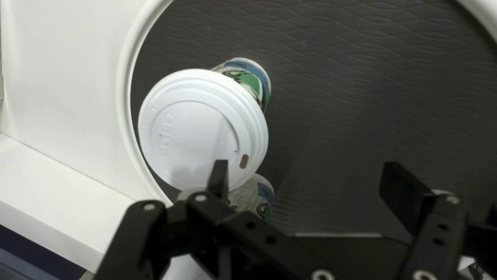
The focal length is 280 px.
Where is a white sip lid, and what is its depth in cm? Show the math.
Location: (202, 125)
Endpoints: (138, 130), (267, 127)
Span in pixels = sqrt((267 - 138)**2 + (130 - 127)**2) = 129 px
Real span ~ 8.6 cm
Depth = focal length * real span / span in pixels = 280 * 8.6 / 129 = 18.7 cm
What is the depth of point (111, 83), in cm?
37.1
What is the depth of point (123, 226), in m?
0.097
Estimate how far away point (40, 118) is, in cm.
46.7
